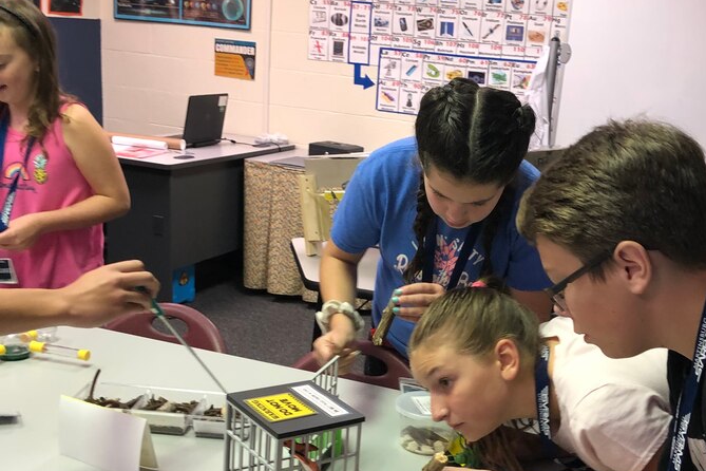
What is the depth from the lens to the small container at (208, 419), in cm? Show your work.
Edges: (208, 394), (208, 438)
Actual size parallel to the image plane ≈ 7.8 cm
Size in the image = 438 - 394 = 44 px
Focal length ≈ 820 px
Distance from the camera = focal length × actual size / size in the image = 820 × 7.8 / 44 = 145.4 cm
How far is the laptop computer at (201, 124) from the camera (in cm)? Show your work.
Edges: (204, 94), (204, 146)
Actual size parallel to the image plane ≈ 28.4 cm
Size in the image = 146 - 94 = 52 px
Distance from the camera = focal length × actual size / size in the image = 820 × 28.4 / 52 = 447.8 cm
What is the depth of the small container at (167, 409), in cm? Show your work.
Edges: (132, 404), (201, 411)
Actual size parallel to the image plane ≈ 12.4 cm
Size in the image = √((201 - 132)² + (411 - 404)²) = 69 px
Distance from the camera = focal length × actual size / size in the image = 820 × 12.4 / 69 = 147.4 cm
